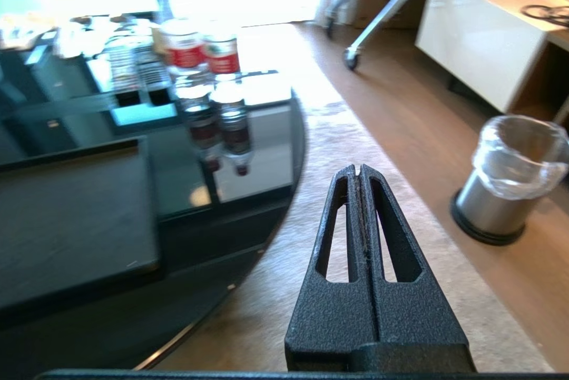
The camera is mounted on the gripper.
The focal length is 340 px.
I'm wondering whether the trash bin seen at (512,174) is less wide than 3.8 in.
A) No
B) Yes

A

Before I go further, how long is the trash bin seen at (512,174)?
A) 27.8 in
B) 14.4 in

B

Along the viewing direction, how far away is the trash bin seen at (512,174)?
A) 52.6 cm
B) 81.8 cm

B

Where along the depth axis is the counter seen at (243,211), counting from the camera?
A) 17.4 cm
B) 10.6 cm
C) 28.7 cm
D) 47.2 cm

D

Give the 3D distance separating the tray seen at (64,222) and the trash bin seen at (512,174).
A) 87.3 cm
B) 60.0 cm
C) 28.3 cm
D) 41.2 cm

A

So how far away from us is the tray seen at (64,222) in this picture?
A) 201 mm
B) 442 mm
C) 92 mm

B

